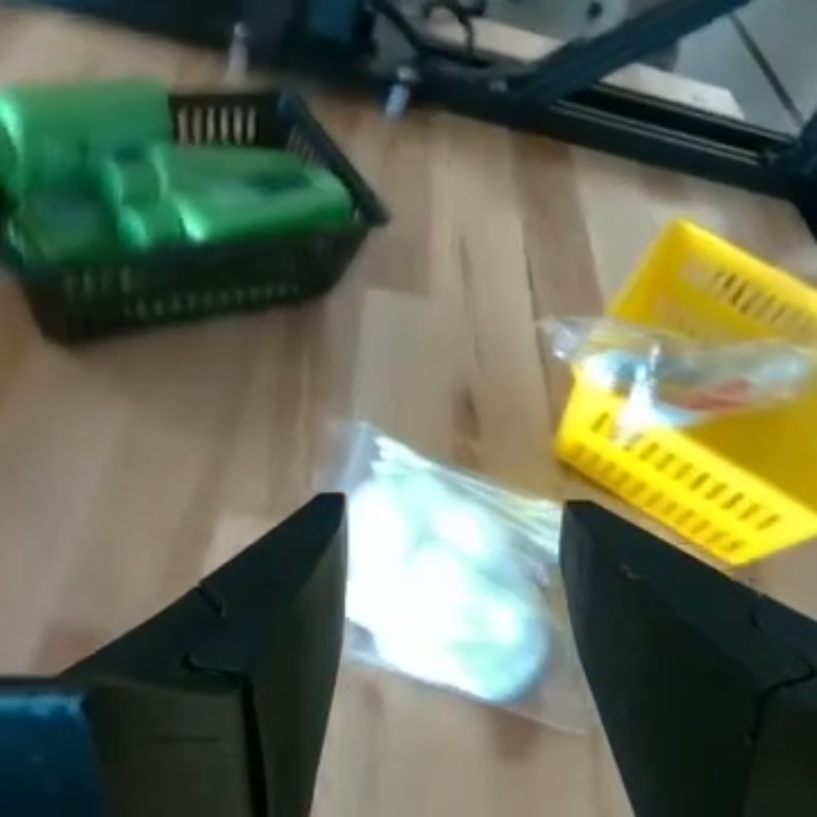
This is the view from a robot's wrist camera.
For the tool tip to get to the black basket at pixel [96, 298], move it 0.123 m left, 0.002 m up and 0.180 m forward.
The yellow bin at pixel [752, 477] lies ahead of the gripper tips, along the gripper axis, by 0.142 m.
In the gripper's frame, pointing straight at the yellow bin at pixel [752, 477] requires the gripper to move down.
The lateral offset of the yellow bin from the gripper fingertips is 0.118 m right.
